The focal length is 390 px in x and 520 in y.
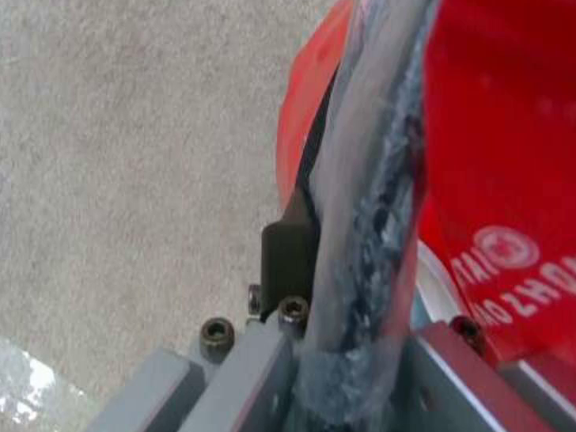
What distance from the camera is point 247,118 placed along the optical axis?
1.391ft

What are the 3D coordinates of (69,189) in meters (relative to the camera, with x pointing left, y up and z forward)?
(0.217, 0.020, 0.373)

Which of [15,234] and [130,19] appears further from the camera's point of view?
[130,19]

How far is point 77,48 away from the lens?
383mm

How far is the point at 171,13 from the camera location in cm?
40.9

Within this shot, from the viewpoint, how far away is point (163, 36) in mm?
406

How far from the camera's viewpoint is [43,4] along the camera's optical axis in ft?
1.236

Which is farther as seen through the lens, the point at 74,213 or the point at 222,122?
the point at 222,122

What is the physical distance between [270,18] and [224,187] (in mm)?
156

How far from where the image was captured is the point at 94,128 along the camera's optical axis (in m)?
0.382

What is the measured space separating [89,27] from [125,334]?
238 millimetres

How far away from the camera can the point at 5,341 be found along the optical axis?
1.151ft

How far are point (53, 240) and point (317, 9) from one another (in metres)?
0.343

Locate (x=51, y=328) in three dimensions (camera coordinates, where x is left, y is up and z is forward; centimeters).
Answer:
(22.8, -8.1, 36.2)

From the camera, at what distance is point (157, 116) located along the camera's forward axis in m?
0.399

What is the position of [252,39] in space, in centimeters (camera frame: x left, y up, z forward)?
(4.1, 14.8, 43.1)

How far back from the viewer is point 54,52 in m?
0.377

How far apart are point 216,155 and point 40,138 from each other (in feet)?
0.564

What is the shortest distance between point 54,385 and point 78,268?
86 millimetres
